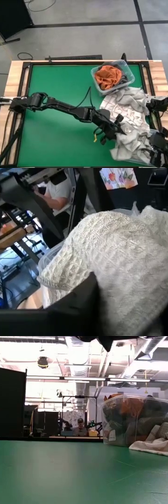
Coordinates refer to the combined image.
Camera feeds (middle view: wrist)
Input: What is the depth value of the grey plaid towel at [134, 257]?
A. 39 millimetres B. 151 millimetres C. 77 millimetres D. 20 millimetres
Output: C. 77 millimetres
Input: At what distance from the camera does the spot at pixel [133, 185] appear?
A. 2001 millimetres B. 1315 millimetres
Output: A. 2001 millimetres
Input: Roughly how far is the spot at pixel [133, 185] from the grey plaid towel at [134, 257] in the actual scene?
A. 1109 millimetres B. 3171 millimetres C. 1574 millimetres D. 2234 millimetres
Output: D. 2234 millimetres
